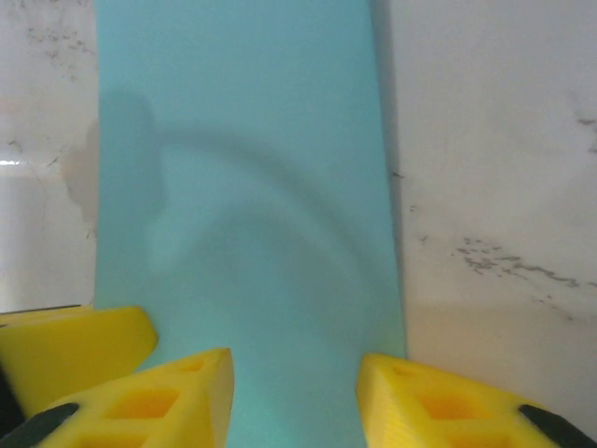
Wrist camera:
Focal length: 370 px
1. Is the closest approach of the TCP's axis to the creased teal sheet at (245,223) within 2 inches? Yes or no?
Yes.
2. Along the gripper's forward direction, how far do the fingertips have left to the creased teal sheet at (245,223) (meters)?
0.028 meters.
